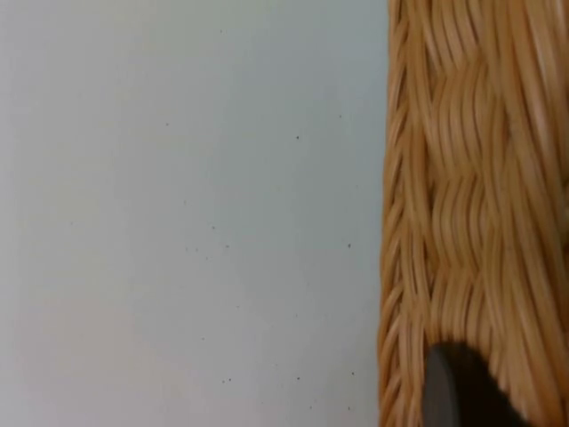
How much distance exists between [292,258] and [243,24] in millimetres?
108

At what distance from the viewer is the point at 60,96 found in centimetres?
20.7

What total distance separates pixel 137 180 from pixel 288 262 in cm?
7.5

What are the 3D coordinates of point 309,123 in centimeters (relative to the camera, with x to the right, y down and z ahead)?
(1.0, -4.7, 25.8)

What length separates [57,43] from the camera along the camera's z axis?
0.209 metres

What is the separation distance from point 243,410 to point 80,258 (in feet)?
0.296

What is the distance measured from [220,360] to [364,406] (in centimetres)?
7.6

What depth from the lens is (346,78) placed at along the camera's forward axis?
27.0cm

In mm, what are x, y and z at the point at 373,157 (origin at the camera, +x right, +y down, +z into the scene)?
(43, -33, 275)

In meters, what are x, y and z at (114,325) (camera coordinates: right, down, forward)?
(-0.066, 0.038, 0.207)

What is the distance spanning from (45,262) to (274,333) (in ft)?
0.316

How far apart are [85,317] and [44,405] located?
33mm

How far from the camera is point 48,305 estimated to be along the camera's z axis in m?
0.197

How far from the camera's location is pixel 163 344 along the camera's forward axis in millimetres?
215

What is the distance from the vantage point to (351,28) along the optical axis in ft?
0.890

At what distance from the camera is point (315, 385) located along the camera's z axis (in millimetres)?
244

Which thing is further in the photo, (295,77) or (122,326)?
(295,77)

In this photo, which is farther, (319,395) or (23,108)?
(319,395)

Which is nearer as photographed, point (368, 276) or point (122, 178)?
point (122, 178)

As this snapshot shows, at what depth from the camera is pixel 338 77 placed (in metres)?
0.269

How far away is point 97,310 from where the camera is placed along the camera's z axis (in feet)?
0.672
